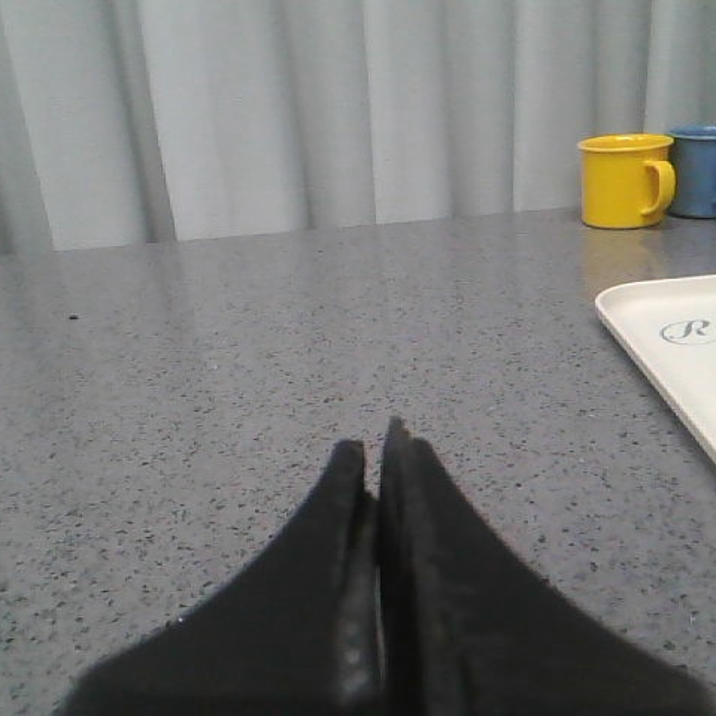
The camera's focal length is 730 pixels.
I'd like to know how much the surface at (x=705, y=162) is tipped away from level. 87 degrees.
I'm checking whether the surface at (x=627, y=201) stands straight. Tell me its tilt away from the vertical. 7 degrees.
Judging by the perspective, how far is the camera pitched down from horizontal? 23 degrees.
